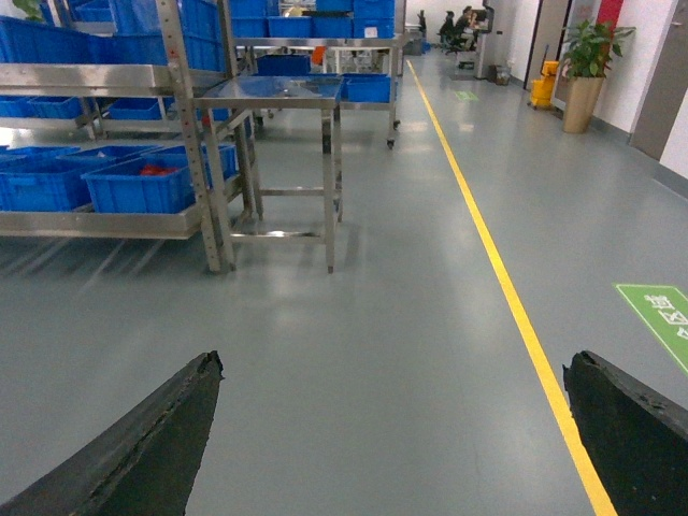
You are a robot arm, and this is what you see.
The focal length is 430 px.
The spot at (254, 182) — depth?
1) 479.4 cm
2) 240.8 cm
2

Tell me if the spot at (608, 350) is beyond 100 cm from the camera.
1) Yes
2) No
1

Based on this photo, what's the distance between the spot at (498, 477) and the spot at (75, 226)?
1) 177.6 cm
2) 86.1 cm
1

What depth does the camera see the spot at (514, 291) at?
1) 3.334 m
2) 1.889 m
2

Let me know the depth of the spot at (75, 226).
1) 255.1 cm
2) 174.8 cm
2

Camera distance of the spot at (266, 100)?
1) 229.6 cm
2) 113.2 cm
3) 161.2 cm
3

